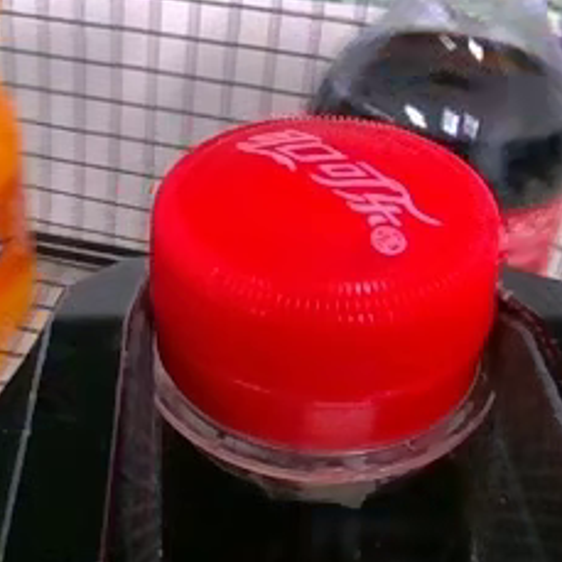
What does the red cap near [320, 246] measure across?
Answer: Best guess: 2.8 centimetres.
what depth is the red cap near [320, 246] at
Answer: 7.7 centimetres from the camera.
